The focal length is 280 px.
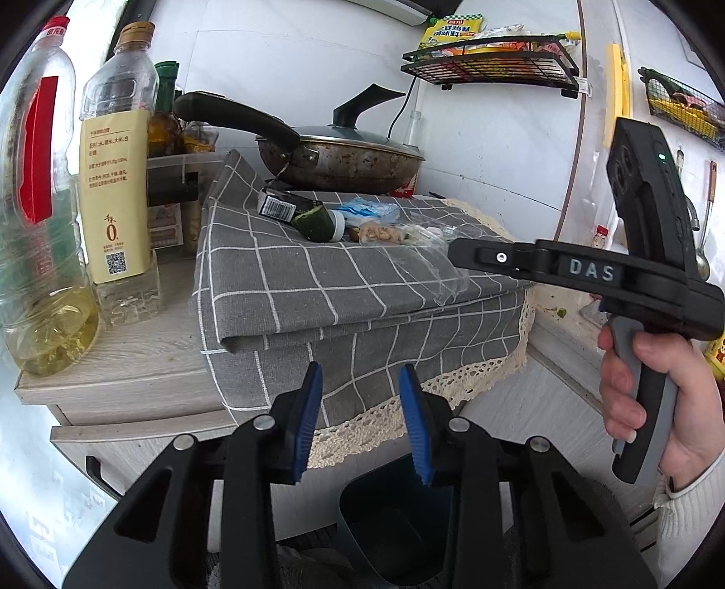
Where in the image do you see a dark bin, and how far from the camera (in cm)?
(399,530), 49.7 cm

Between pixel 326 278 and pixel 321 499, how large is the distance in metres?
0.416

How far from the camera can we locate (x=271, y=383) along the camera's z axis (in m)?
0.159

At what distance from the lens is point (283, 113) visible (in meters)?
0.508

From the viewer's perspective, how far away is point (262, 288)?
0.488 ft

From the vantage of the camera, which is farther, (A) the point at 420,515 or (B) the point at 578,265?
(A) the point at 420,515

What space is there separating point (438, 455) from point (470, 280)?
0.181 metres

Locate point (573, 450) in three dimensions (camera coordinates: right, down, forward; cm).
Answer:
(31.5, 22.2, 27.5)

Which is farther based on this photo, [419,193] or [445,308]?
[419,193]

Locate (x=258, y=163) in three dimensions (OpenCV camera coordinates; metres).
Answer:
(-0.227, -0.305, 0.538)

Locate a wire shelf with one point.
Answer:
(489, 59)

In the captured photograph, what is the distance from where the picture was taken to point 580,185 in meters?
0.360

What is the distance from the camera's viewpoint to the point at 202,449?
66 millimetres

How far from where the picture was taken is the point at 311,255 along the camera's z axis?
0.602ft

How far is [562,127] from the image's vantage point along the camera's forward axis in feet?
1.065

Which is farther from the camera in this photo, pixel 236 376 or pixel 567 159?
pixel 567 159

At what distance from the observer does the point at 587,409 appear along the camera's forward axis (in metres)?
0.263

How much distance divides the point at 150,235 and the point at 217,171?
0.372 feet

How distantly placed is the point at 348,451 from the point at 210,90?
2.213 ft
